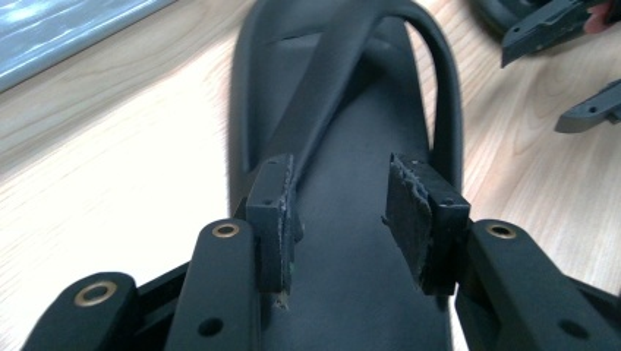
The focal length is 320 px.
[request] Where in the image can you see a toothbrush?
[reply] I can't tell, because I don't see any toothbrush.
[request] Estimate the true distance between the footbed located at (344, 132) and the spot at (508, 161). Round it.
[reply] 12 centimetres
